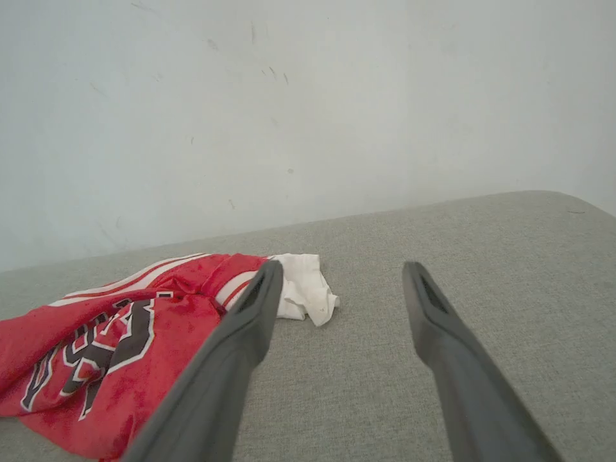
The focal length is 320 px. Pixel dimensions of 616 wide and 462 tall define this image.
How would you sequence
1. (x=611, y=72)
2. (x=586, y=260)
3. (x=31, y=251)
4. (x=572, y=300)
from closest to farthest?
1. (x=572, y=300)
2. (x=586, y=260)
3. (x=611, y=72)
4. (x=31, y=251)

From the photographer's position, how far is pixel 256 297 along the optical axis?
9.4 cm

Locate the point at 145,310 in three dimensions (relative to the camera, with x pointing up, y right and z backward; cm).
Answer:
(-5.8, -11.7, -24.2)

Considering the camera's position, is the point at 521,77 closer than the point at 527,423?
No

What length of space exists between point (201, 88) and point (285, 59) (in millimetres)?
139

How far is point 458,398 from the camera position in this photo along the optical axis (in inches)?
2.33

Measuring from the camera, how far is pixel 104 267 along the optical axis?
0.462 metres

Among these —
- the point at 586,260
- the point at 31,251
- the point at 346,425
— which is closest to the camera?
the point at 346,425

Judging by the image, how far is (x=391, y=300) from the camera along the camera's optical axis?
0.283 meters

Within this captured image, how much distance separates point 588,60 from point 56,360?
764 mm

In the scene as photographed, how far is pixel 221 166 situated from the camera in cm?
58.2

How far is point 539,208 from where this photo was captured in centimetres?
39.8

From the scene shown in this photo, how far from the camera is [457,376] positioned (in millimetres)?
62

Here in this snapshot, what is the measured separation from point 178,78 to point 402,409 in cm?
53.7

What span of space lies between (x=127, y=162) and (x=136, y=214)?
105 millimetres

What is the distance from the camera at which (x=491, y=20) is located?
17.27 inches

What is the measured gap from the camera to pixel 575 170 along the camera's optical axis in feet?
1.784

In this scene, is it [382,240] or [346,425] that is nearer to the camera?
[346,425]

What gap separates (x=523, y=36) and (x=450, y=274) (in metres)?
0.419

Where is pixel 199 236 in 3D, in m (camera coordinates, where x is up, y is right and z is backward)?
(-0.012, -0.215, -0.659)

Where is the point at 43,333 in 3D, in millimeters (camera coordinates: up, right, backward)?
(-77, -199, -254)
